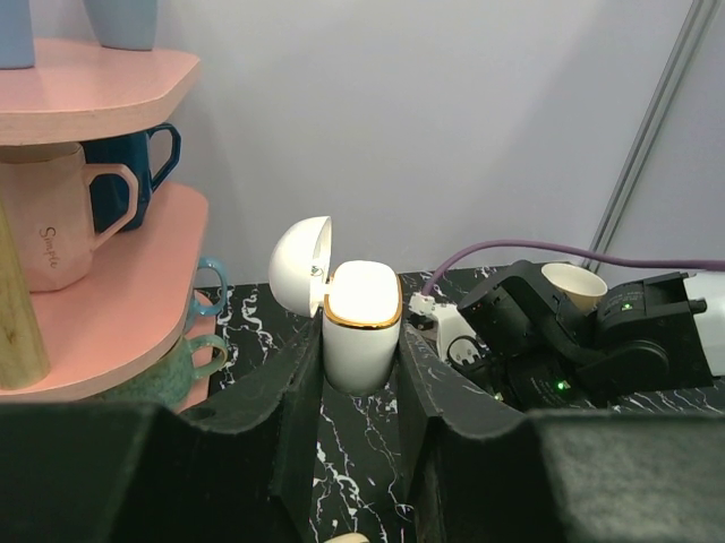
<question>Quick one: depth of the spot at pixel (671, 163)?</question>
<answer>0.843 m</answer>
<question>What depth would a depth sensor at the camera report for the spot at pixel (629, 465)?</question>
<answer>0.032 m</answer>
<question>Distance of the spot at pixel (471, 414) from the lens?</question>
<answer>0.073 m</answer>
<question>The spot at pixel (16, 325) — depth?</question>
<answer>0.252 m</answer>
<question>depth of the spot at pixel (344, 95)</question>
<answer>0.650 m</answer>
